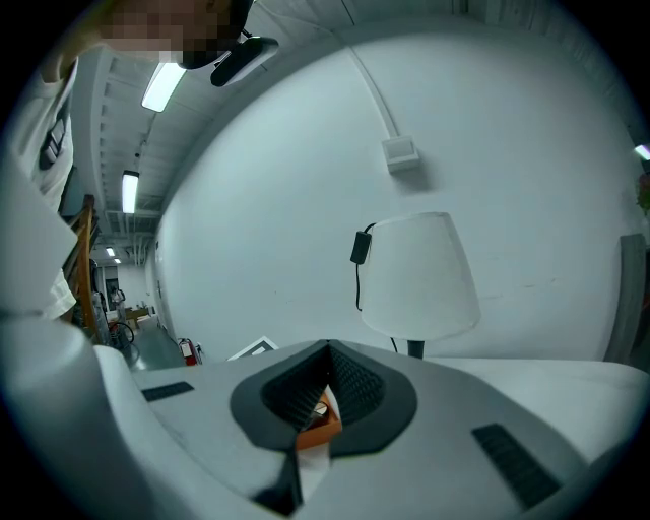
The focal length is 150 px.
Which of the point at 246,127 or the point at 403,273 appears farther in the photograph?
the point at 246,127

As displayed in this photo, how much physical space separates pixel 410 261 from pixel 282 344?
24.32 inches

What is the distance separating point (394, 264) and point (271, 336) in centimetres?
63.4

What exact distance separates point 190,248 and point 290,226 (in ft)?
3.696

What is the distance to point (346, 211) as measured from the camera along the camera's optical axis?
449 millimetres

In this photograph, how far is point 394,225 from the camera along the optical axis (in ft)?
0.701

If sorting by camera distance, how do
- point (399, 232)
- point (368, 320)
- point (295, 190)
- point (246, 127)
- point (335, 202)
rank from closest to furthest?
point (399, 232) < point (368, 320) < point (335, 202) < point (295, 190) < point (246, 127)

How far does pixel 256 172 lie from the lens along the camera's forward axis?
0.624 metres

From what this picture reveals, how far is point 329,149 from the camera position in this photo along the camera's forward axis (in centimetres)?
46.0

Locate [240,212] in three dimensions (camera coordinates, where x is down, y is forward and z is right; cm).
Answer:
(-24.4, 68.1, -43.1)

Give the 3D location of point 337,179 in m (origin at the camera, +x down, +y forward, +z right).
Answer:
(-0.264, 0.454, 0.033)

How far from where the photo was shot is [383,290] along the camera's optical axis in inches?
8.66

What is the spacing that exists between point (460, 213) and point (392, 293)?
1.051 feet

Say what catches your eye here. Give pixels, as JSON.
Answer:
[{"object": "box", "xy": [322, 424]}]

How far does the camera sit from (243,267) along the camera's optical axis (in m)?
0.683

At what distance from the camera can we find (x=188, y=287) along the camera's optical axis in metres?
1.113

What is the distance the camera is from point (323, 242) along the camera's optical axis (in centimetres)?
48.8

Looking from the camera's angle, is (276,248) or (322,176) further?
(276,248)
